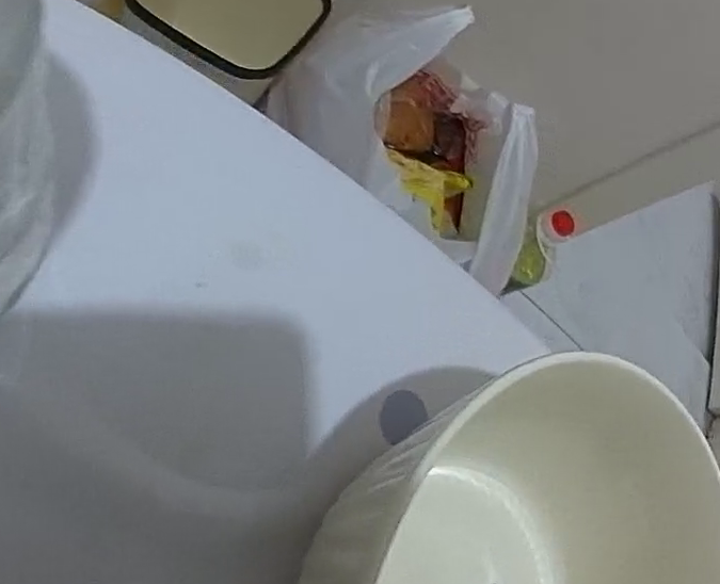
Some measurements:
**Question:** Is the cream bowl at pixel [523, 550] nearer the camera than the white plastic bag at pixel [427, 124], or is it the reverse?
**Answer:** the cream bowl

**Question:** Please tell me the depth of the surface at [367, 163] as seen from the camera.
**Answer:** around 26.7 inches

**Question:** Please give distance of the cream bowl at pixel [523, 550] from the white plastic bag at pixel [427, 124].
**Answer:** around 30.4 inches

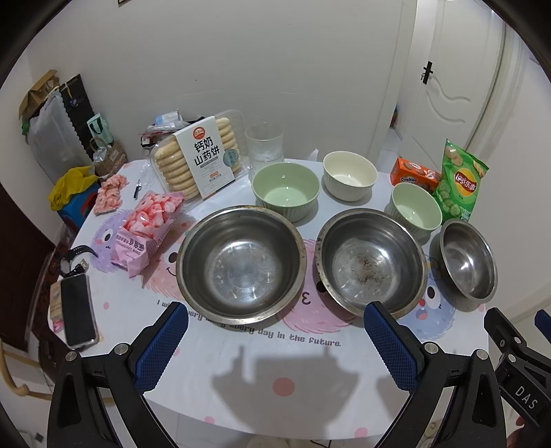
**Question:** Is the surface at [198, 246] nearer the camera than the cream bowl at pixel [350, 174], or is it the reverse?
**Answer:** the surface at [198, 246]

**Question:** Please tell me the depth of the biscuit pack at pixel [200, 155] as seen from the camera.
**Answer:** around 14.7 inches

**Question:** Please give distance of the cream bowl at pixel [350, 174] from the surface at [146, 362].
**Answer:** around 19.1 inches

